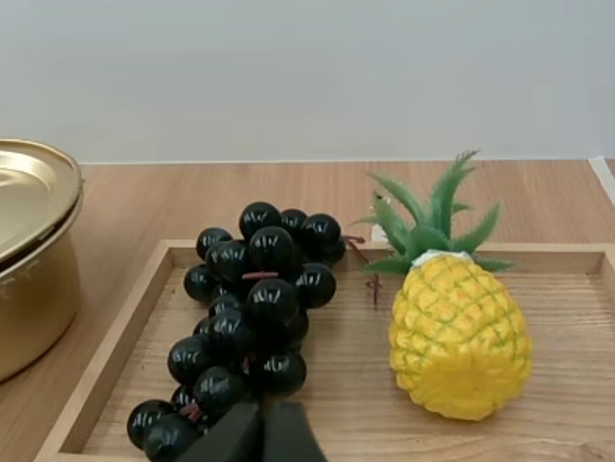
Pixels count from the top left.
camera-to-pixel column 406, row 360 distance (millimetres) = 234
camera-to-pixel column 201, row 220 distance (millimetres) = 428
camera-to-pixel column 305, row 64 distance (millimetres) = 448
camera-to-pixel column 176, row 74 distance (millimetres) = 463
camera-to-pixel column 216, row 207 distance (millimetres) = 441
